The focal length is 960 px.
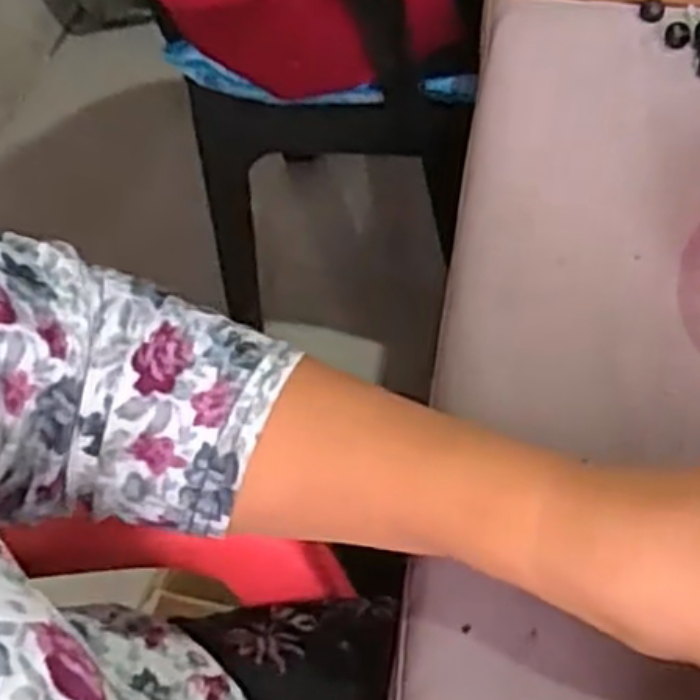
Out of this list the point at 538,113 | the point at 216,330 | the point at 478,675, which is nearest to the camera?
the point at 478,675

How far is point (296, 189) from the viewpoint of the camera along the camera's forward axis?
160.9cm

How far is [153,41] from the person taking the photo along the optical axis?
1.885m

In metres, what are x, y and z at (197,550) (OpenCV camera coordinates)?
(-0.067, 0.093, 0.454)

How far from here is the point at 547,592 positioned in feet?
1.009

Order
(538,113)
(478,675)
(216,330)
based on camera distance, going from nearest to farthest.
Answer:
(478,675)
(216,330)
(538,113)

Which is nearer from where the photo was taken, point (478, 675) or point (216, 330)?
point (478, 675)

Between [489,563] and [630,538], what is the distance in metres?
0.050

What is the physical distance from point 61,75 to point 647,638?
180.2 centimetres

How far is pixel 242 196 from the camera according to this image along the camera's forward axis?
3.671ft

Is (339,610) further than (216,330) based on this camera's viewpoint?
Yes

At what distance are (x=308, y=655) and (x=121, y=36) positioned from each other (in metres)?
1.616

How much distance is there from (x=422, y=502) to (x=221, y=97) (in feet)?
2.561

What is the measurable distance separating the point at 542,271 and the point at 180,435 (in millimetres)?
219

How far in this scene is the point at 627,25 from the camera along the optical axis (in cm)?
60.2

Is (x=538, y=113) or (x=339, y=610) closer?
(x=339, y=610)

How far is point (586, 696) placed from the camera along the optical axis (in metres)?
0.330

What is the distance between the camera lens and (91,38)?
1853 mm

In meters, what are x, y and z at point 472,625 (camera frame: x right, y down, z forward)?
(0.047, 0.104, 0.355)

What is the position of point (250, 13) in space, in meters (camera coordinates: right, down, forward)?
(-0.087, -0.315, 0.937)

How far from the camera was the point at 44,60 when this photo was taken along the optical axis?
1856 millimetres

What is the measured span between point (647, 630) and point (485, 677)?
0.073 meters

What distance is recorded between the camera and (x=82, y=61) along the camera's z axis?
187.3cm
